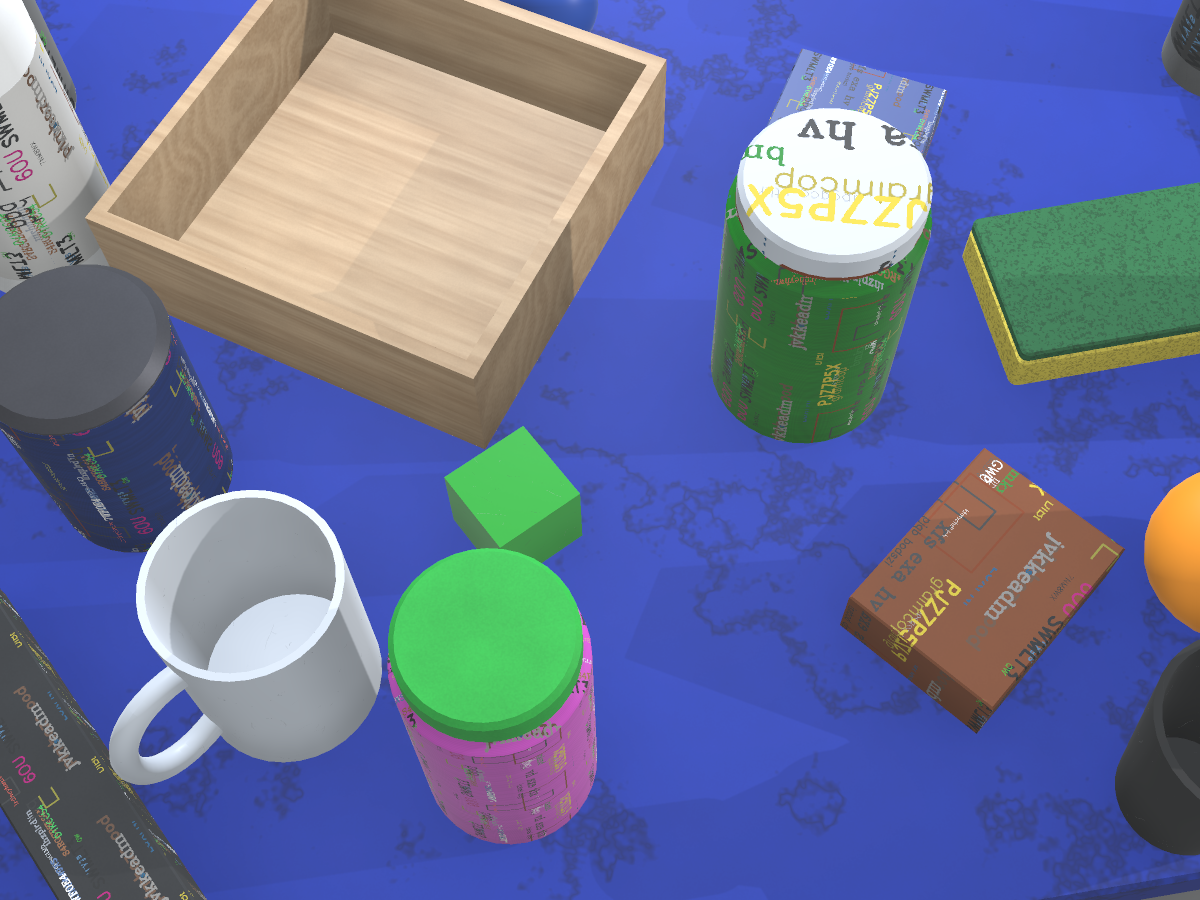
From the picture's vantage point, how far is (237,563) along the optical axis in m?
0.580

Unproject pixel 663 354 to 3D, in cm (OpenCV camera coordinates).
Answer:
(2.8, -4.3, 67.4)

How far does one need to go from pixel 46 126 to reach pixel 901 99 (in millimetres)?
382

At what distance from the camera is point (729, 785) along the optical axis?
581 millimetres

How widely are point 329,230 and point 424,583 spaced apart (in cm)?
28.2

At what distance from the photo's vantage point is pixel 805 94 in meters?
0.711

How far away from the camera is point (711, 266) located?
2.286ft

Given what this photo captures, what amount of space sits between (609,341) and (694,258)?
0.060 meters

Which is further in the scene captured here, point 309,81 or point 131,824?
point 309,81

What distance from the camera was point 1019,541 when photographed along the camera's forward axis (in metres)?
0.595

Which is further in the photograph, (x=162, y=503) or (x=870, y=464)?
(x=870, y=464)

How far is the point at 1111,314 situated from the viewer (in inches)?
25.55

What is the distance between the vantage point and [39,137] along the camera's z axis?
2.028 ft

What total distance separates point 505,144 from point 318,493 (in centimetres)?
20.1

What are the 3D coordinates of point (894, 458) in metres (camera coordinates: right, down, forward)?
(0.127, 0.004, 0.648)

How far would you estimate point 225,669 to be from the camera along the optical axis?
0.602 meters
